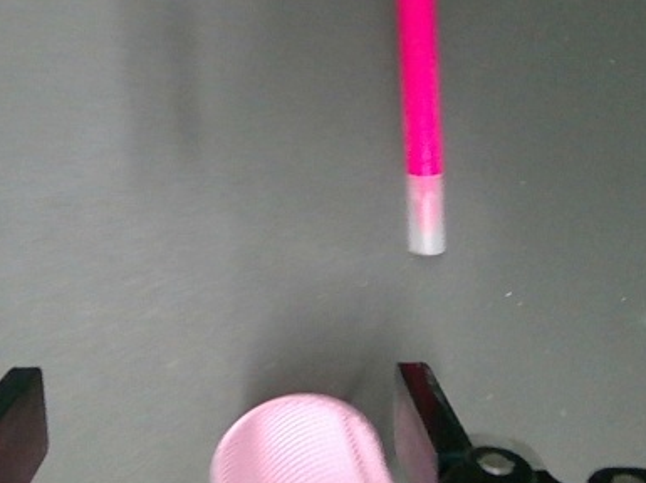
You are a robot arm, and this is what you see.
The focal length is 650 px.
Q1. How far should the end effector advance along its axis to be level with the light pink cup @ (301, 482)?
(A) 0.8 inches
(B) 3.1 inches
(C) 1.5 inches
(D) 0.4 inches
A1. B

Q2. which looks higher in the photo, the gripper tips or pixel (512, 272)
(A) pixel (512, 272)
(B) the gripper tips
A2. A

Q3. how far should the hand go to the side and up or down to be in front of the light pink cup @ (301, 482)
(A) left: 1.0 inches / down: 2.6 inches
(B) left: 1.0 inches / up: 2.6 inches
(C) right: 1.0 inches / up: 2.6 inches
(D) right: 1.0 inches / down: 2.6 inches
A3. D

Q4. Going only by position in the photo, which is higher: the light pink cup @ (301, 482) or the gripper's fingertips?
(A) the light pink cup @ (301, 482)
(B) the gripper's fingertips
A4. B

